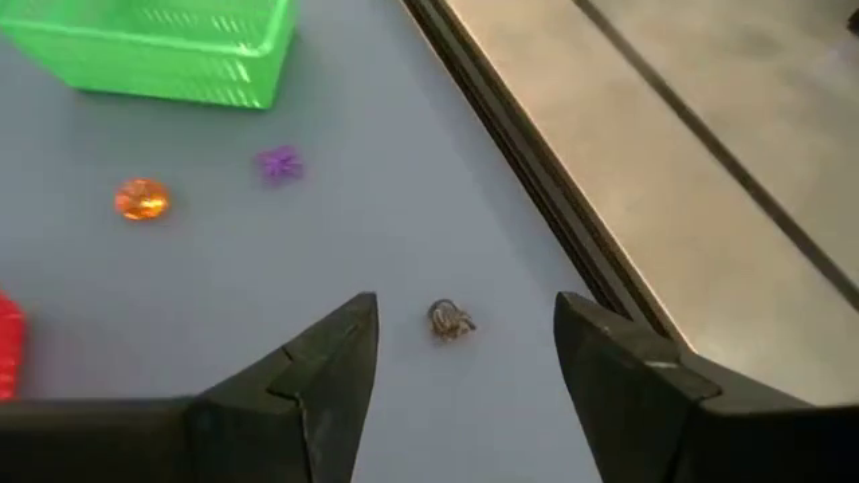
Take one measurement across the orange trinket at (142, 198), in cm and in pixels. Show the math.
Actual size ≈ 2.3 cm
Edges: (142, 179), (142, 219)
Size in the image = 219 - 179 = 40 px
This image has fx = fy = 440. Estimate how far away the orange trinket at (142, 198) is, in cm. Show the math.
Depth = focal length * actual size / size in the image = 440 * 2.3 / 40 = 25.3 cm
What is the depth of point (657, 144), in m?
1.437
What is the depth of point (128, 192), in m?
0.242
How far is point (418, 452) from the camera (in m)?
0.204
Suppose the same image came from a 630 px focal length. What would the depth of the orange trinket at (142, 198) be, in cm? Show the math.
Depth = focal length * actual size / size in the image = 630 * 2.3 / 40 = 36.2 cm
